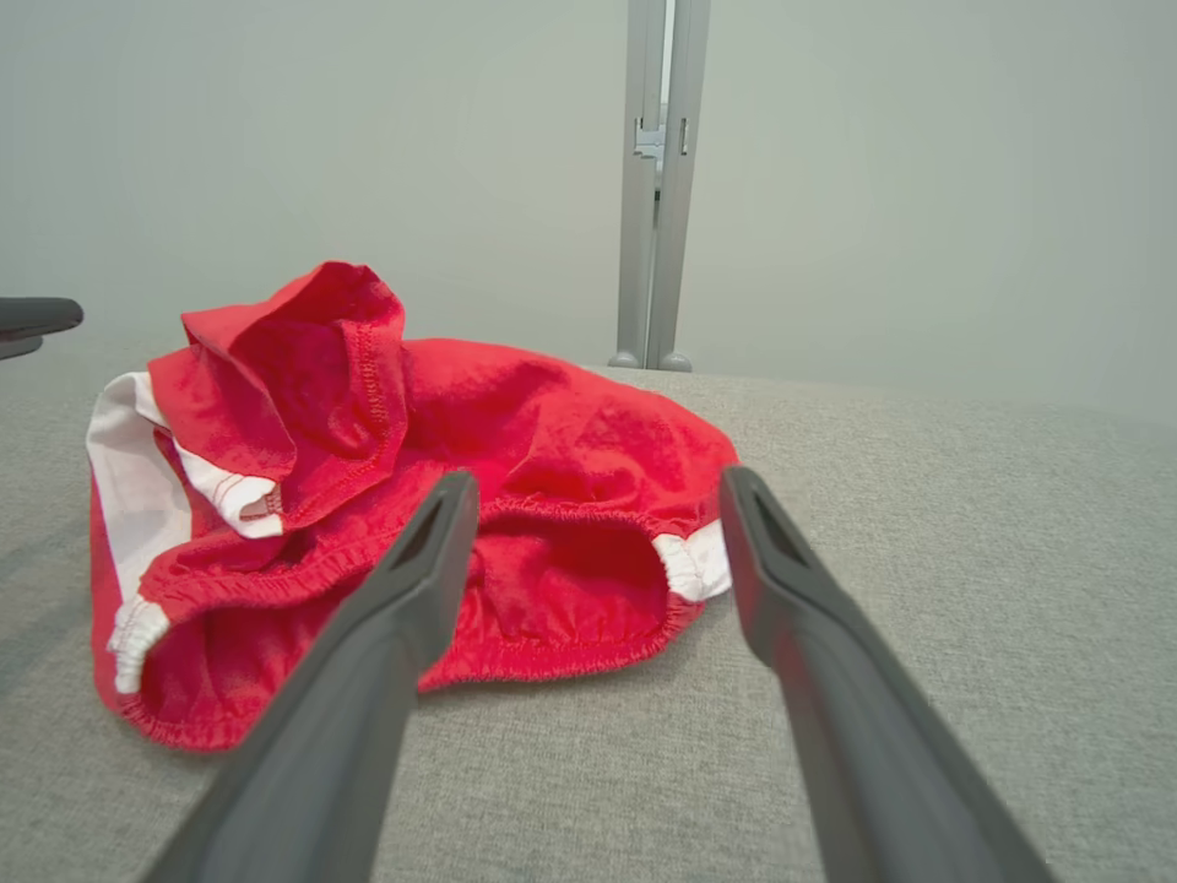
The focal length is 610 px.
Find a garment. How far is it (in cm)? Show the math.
Position in the image: (277, 443)
Edge pixels: (92, 543), (700, 419)
Size in pixels = √((700 - 92)² + (543 - 419)²) = 621 px
True size ≈ 25.9 cm
Depth = focal length × true size / size in pixels = 610 × 25.9 / 621 = 25.4 cm
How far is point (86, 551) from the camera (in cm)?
25.9
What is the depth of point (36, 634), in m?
0.223
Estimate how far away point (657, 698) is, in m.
0.204
